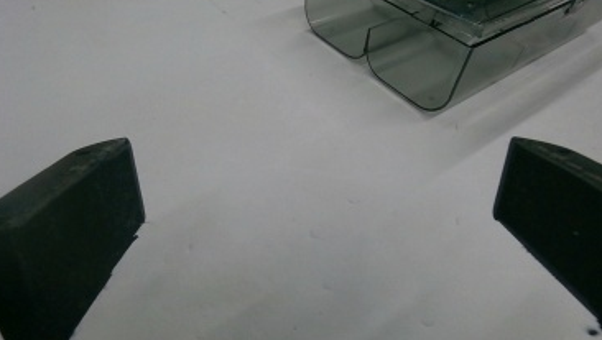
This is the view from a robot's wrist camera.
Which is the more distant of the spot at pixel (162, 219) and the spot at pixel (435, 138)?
spot at pixel (435, 138)

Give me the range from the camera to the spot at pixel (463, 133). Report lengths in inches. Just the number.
7.4

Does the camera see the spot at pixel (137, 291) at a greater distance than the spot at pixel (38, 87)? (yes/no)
no

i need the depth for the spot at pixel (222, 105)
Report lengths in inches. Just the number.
7.6

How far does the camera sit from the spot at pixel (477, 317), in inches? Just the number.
5.0

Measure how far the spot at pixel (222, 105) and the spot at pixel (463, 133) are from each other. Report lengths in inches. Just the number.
5.1

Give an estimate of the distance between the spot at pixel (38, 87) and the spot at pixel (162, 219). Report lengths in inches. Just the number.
4.7

